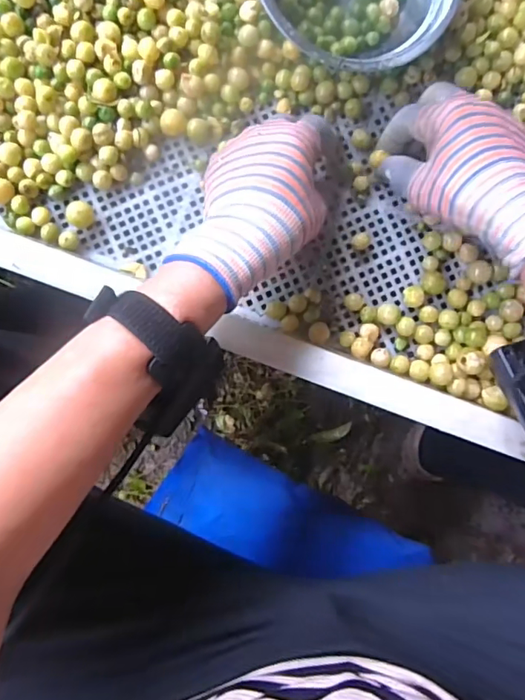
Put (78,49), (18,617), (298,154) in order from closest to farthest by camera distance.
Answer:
(18,617), (298,154), (78,49)

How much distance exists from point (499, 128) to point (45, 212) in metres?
0.327

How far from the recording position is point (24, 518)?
0.716 feet

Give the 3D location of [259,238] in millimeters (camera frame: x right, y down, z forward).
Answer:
(-2, -67, 299)

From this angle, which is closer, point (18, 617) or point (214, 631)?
point (18, 617)

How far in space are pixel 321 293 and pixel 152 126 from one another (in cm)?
18.5

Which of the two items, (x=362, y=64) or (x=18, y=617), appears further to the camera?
(x=362, y=64)

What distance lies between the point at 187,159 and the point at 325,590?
0.351 metres

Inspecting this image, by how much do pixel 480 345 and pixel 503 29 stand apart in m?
0.249

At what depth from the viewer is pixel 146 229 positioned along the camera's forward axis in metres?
0.394

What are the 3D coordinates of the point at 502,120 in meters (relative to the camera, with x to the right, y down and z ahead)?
(0.156, -0.149, 0.323)

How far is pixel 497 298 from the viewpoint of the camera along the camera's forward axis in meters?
0.399

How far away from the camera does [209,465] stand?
533 millimetres

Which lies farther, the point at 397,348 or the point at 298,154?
the point at 397,348

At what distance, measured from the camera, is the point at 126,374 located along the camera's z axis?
25.6 cm

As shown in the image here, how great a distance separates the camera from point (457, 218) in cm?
31.7

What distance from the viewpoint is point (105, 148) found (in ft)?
1.213

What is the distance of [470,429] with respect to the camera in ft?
1.233

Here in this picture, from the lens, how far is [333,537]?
49.8cm

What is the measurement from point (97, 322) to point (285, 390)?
0.425 m

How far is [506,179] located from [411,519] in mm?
534

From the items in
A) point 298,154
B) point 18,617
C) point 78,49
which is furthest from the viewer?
point 78,49

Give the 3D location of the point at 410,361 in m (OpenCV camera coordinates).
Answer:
(0.113, 0.008, 0.397)
